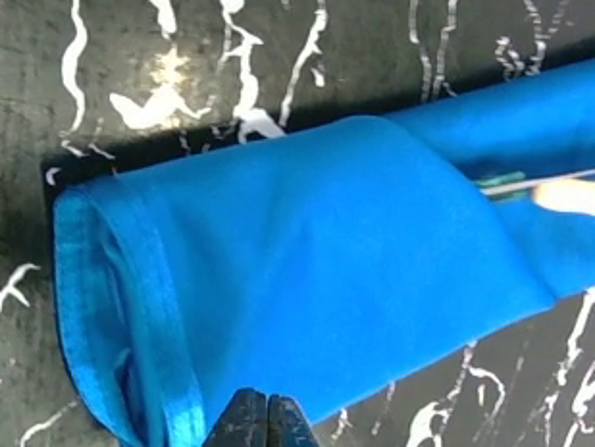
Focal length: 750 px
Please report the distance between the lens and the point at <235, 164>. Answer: 16.7cm
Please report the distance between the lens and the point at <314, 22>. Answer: 18.7cm
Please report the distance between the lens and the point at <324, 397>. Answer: 19.4cm
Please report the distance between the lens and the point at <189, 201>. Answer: 15.6cm
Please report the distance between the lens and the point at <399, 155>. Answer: 19.2cm
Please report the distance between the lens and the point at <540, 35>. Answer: 24.8cm
